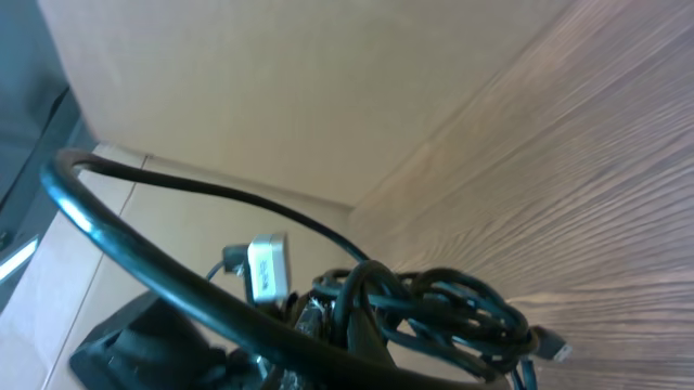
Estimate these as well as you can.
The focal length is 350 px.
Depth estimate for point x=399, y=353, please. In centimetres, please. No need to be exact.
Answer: 68
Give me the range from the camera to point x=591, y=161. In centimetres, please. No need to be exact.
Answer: 40
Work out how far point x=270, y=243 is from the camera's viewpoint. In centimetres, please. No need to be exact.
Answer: 24
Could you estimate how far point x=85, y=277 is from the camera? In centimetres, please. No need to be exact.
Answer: 90
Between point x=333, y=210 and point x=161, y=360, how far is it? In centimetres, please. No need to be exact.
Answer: 97
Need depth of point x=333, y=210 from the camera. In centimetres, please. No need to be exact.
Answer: 119
